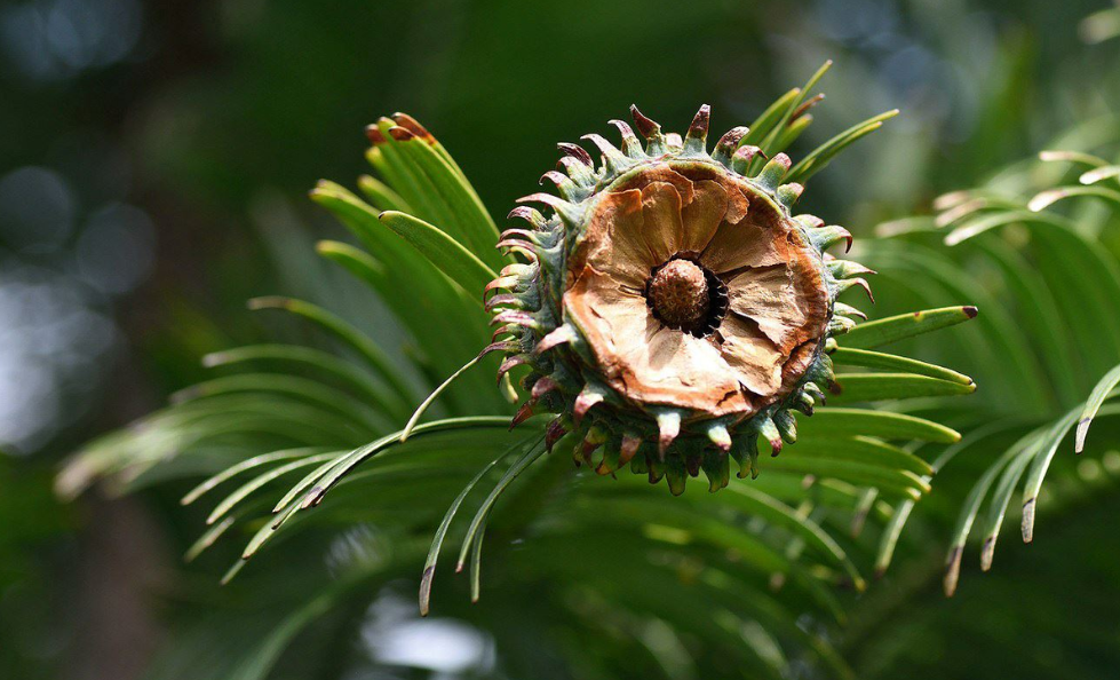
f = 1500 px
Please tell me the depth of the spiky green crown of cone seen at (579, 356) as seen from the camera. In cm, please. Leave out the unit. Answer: 30.7
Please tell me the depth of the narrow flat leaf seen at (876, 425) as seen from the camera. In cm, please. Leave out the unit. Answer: 37.7
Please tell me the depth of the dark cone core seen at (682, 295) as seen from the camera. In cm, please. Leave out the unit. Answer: 32.0
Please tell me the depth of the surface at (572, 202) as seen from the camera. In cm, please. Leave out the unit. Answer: 31.8
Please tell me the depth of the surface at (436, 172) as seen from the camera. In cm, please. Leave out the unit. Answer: 37.0
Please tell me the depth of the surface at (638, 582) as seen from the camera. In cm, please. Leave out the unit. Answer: 48.8
